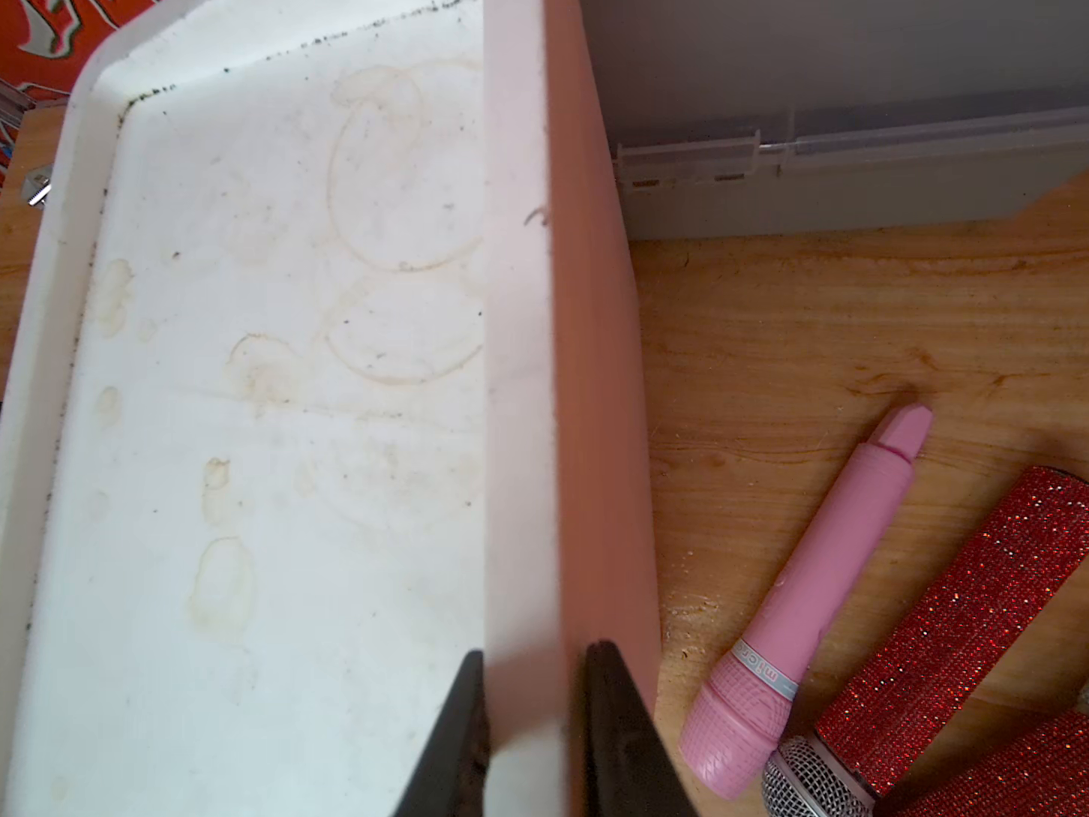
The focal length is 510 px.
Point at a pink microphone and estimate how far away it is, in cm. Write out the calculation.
Position in the image: (826, 593)
Opposite edges: (705, 785), (896, 409)
Size in pixels = sqrt((896 - 705)^2 + (785 - 409)^2) = 422 px
True size: about 22.9 cm
Depth = focal length * true size / size in pixels = 510 * 22.9 / 422 = 27.7 cm
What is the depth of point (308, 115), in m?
0.157
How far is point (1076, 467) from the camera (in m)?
0.287
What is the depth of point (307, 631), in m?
0.125
